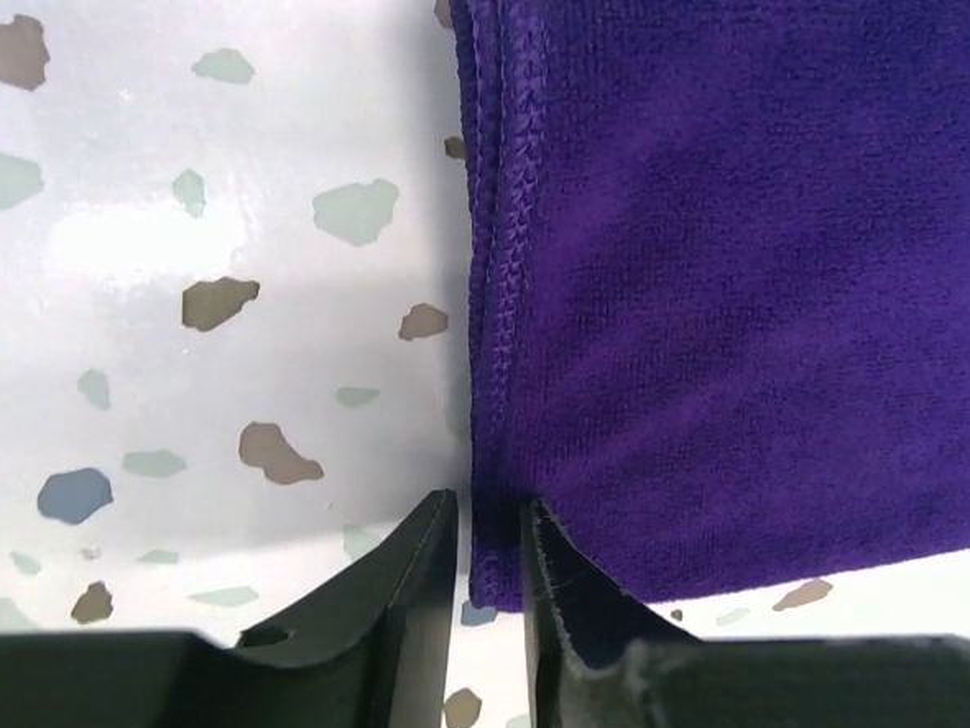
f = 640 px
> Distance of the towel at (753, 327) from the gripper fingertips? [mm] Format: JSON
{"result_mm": 72}
